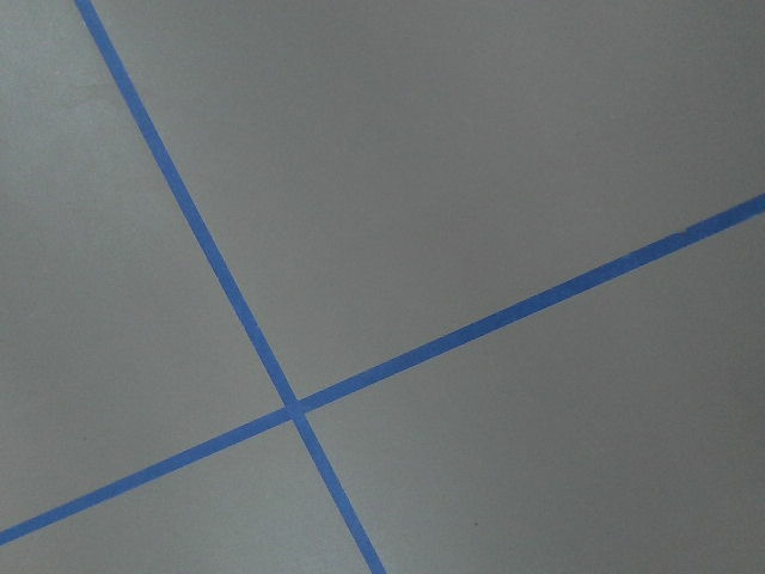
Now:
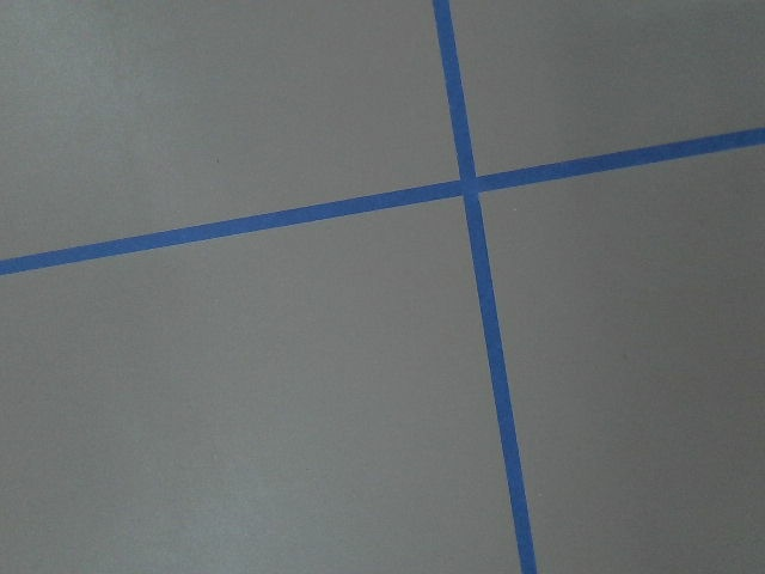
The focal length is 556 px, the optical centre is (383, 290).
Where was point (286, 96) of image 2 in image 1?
[116, 372]
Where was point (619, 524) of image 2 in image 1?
out of view
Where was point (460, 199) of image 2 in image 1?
[290, 422]
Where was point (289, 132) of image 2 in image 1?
[130, 401]
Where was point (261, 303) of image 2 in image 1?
[159, 545]
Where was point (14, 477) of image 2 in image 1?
out of view
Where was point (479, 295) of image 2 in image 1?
[336, 500]
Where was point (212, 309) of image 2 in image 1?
[123, 558]
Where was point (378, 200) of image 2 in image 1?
[222, 440]
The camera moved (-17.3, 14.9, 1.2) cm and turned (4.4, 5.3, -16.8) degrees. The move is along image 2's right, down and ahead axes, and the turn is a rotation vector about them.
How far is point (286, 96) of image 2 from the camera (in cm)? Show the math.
Same point in image 1: (116, 372)
Lens distortion: small
Without the rotation = (116, 372) rotated by (-4.4, -5.3, 16.8) degrees = (28, 327)
Disparity in x = 28 - 286 = -258 px
Pixels from centre = 28 - 383 = -355 px
Depth = (focal length * move right - pixels from centre * move ahead) / disparity = (556 * (-17.3) - (-355) * 1.2) / (-258) = (-9618.8 - (-426)) / (-258) = -9192.8 / (-258) = 35.6 cm
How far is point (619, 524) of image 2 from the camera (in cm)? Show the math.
Same point in image 1: out of view, so can't triangulate
Depth ≈ 35.6 cm
